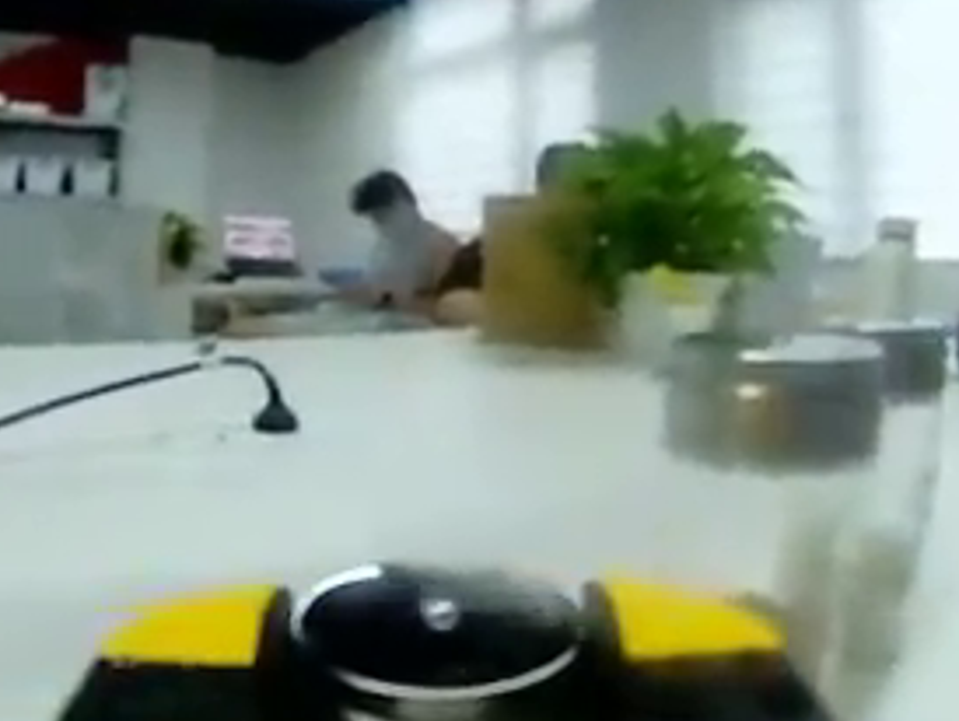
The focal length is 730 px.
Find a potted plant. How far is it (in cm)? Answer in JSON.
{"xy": [684, 204], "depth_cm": 96.0}
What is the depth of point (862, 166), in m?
2.243
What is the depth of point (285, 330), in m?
2.709
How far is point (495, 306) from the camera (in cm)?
120.1
